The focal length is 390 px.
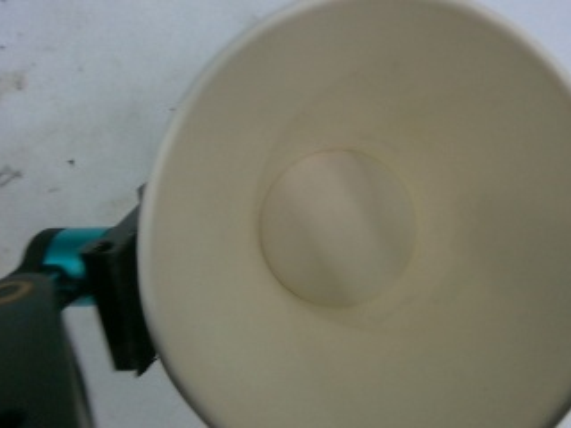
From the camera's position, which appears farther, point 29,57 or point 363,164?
point 29,57

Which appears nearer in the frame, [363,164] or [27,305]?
[27,305]

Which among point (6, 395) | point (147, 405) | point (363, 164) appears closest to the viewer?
point (6, 395)

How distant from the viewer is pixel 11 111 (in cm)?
13.6

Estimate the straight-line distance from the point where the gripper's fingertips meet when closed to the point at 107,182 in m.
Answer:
0.08

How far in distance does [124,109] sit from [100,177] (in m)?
0.02

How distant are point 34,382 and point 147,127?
103 millimetres

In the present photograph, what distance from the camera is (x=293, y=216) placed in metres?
0.10

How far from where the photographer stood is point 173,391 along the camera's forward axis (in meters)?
0.13

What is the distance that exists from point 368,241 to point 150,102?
0.09m

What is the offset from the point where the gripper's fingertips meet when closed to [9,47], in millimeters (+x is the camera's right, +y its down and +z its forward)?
(-110, -62, 25)

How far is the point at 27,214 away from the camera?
0.443 ft

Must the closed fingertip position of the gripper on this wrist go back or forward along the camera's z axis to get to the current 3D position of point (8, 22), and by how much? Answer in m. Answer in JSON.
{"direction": "forward", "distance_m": 0.025}

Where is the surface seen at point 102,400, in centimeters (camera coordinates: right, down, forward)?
(-6.0, 6.2, 13.4)

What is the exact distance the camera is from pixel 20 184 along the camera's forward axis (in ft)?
0.44

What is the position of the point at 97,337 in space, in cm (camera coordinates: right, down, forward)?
(-5.9, 3.9, 12.8)

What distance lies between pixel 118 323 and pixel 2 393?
2.0 centimetres

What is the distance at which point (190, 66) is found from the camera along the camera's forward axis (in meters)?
0.14

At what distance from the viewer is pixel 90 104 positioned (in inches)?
5.34

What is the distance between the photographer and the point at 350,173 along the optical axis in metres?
0.10

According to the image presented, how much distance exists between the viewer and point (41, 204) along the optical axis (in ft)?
0.44

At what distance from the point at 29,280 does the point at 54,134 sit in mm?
91

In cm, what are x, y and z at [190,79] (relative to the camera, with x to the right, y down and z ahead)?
(-3.2, -4.6, 13.6)

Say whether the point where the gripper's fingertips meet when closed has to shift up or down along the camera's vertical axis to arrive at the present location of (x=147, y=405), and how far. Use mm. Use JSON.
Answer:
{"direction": "down", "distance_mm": 58}

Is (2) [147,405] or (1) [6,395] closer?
(1) [6,395]

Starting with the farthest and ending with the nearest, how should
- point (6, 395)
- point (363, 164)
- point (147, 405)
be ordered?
point (147, 405) > point (363, 164) > point (6, 395)

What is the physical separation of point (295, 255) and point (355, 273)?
0.057 feet
